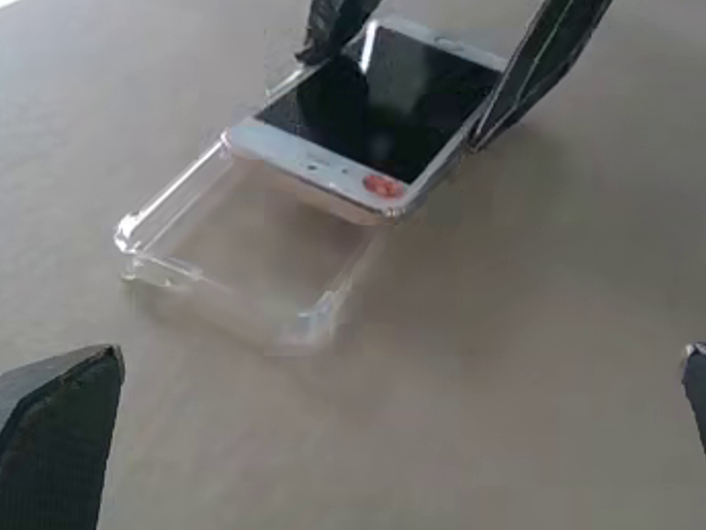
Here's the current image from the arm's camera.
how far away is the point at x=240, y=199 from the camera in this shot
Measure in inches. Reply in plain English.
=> The camera is 9.1 inches from the point at x=240, y=199.
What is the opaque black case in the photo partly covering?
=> The case is clear, not black; it's partly around a phone.
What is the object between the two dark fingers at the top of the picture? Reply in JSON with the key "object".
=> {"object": "smartphone"}
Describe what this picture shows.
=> Dark gripper fingers hold a white smartphone that is partway out of a clear phone case above a plain greyish-brown surface.
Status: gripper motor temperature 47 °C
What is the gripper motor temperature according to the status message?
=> The gripper motor temperature is 47 °C.
